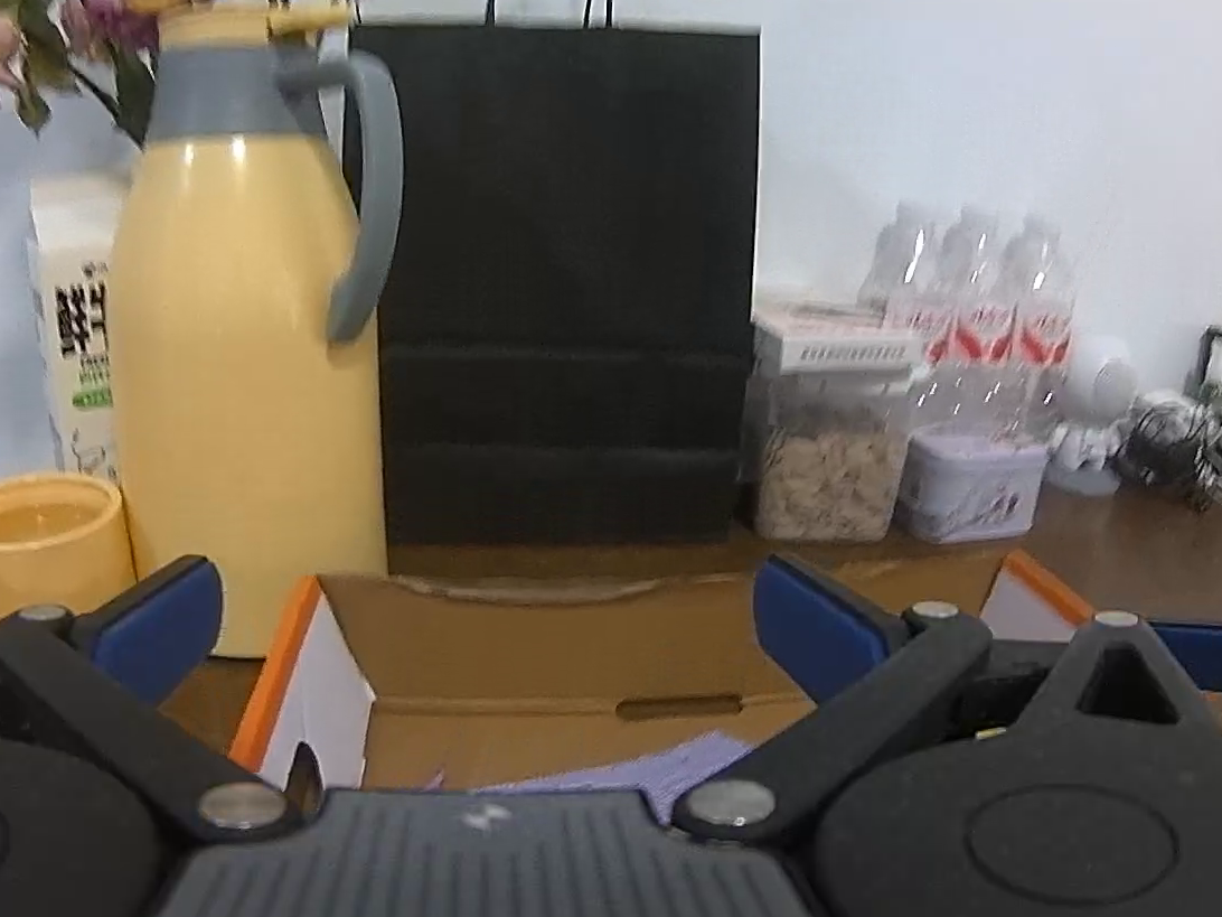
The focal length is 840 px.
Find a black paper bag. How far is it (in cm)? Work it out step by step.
Location: (566, 298)
Opposite edges: (555, 27), (555, 541)
Size in the image = 541 − 27 = 514 px
True size ≈ 32.0 cm
Depth = focal length × true size / size in the image = 840 × 32.0 / 514 = 52.3 cm
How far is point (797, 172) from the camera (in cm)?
59.0
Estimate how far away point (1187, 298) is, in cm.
60.6
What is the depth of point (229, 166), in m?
0.356
